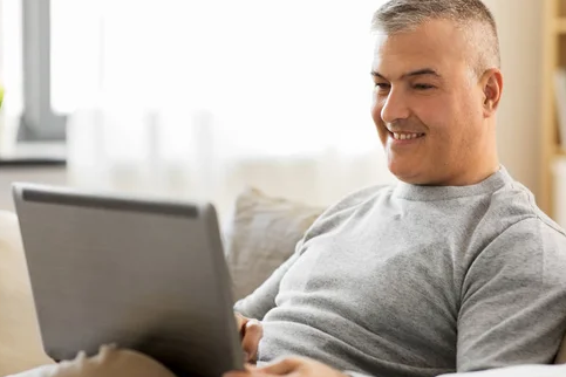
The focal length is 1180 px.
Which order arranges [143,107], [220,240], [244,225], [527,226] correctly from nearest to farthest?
[220,240], [527,226], [244,225], [143,107]

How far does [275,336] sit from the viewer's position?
1.81 metres

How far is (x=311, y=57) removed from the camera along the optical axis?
3671mm

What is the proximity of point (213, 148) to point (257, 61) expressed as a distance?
0.30 metres

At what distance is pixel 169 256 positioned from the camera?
1.37 metres

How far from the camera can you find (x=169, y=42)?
139 inches

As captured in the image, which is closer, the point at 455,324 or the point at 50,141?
the point at 455,324

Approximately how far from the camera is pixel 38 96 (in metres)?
3.62

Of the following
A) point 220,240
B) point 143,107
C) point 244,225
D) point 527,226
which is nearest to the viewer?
point 220,240

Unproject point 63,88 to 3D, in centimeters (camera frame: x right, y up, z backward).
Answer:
(-67, 31, -362)

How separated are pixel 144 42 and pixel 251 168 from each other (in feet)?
1.67

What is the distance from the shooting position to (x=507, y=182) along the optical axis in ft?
5.89

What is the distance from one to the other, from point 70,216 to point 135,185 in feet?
6.74

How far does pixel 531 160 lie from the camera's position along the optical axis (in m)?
4.10

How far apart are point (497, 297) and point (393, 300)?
187 millimetres

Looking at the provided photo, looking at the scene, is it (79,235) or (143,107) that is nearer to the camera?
(79,235)

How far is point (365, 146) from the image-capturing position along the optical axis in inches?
147

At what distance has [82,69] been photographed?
3.52 metres

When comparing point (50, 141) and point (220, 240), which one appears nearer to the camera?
point (220, 240)

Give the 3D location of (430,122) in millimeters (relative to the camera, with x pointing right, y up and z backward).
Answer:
(226, 101, -1805)

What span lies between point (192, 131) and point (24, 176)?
0.51 meters

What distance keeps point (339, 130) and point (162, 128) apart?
57 cm

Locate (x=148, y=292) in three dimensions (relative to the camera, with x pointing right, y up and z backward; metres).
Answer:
(-0.16, -0.12, -1.42)
